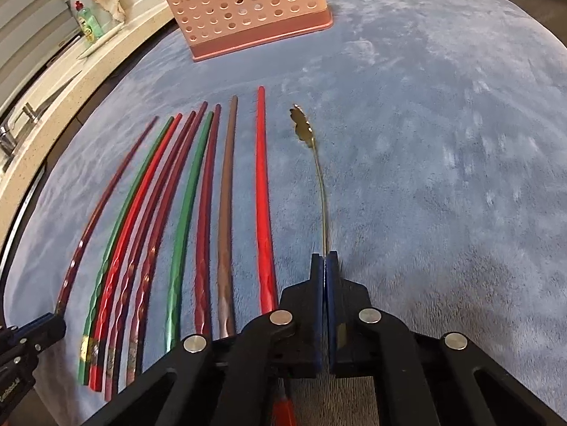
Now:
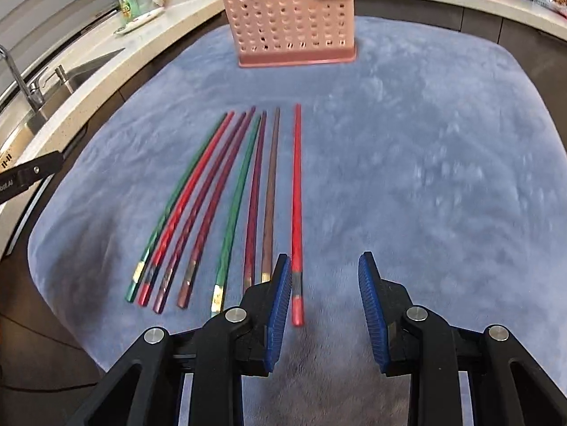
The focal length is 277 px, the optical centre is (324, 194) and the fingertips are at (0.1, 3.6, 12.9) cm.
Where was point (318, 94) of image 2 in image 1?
[288, 70]
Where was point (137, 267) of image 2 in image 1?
[82, 342]
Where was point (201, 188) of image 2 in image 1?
[139, 227]
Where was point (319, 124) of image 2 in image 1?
[291, 108]
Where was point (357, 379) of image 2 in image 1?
out of view
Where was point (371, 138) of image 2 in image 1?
[370, 116]
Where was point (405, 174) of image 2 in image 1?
[431, 162]
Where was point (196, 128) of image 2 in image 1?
[140, 145]
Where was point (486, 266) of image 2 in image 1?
out of view
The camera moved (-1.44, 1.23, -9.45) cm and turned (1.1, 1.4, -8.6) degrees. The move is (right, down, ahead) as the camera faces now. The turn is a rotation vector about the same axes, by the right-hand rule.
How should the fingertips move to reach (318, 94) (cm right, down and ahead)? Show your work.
Match in image 1: (288, 70)
Lens distortion: too large to triangulate
Estimated depth ≈ 32.9 cm
Right of the camera ≈ -0.8 cm
Down from the camera ≈ -12.5 cm
From the fingertips = (right, down, depth) - fingertips = (-0.8, -12.5, 32.9) - (0.1, 3.6, 12.9) = (-0.9, -16.1, 20.0) cm
Between the fingers? no
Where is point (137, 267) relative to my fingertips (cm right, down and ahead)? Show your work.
Match in image 1: (82, 342)
Lens distortion: too large to triangulate
Estimated depth ≈ 20.5 cm
Right of the camera ≈ -17.2 cm
Down from the camera ≈ 6.7 cm
From the fingertips = (right, down, depth) - fingertips = (-17.2, 6.7, 20.5) - (0.1, 3.6, 12.9) = (-17.3, 3.1, 7.6) cm
Between the fingers? no
